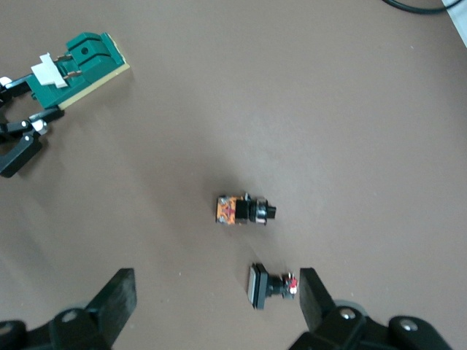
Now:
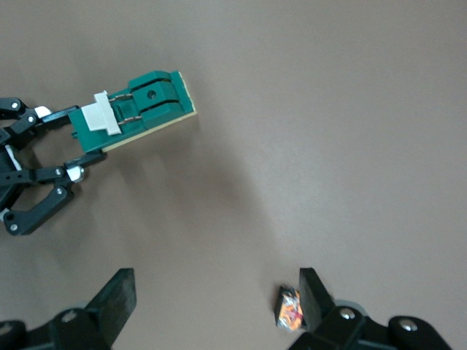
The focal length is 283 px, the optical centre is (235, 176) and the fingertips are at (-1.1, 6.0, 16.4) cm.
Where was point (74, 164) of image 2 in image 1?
[37, 118]
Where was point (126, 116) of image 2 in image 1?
[69, 71]
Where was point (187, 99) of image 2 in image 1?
[117, 54]
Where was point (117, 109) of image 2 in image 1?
[61, 68]
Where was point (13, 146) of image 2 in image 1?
out of view
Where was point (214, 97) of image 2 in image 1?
[141, 52]
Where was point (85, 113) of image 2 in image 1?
[35, 71]
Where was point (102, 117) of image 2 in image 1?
[49, 73]
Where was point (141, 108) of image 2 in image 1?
[78, 62]
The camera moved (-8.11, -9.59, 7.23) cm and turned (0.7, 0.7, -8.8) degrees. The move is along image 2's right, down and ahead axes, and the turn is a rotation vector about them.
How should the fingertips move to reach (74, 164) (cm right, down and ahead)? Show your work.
Same point in image 1: (37, 118)
Lens distortion: small
Corrected for the turn = (37, 118) rotated by (-0.7, -0.7, 8.8) degrees = (43, 91)
Parallax in y = 91 - 164 = -73 px
Pixels from centre = 91 - 176 = -85 px
Depth = (focal length * move down - pixels from centre * move ahead) / parallax = (283 * (-9.59) - (-85) * 7.23) / (-73) = (-2713.97 - (-614.55)) / (-73) = -2099.42 / (-73) = 28.8 cm
Right of the camera = (x - centre x) * depth / focal length = (74 - 235) * 28.8 / 283 = -16.4 cm
Down from the camera = (y - centre y) * depth / focal length = (164 - 176) * 28.8 / 283 = -1.2 cm
From the fingertips = (right, down, depth) - fingertips = (-16.4, -1.2, 28.8) - (-1.1, 6.0, 16.4) = (-15.3, -7.2, 12.4) cm
Is that point where the fingertips would close? no
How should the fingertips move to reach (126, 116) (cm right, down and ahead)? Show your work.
Same point in image 1: (69, 71)
Lens distortion: small
Corrected for the turn = (69, 71) rotated by (-0.7, -0.7, 8.8) degrees = (83, 50)
Parallax in y = 50 - 116 = -66 px
Pixels from centre = 50 - 176 = -126 px
Depth = (focal length * move down - pixels from centre * move ahead) / parallax = (283 * (-9.59) - (-126) * 7.23) / (-66) = (-2713.97 - (-910.98)) / (-66) = -1802.99 / (-66) = 27.3 cm
Right of the camera = (x - centre x) * depth / focal length = (126 - 235) * 27.3 / 283 = -10.5 cm
Down from the camera = (y - centre y) * depth / focal length = (116 - 176) * 27.3 / 283 = -5.8 cm
From the fingertips = (right, down, depth) - fingertips = (-10.5, -5.8, 27.3) - (-1.1, 6.0, 16.4) = (-9.4, -11.8, 10.9) cm
Is that point where the fingertips would close? no
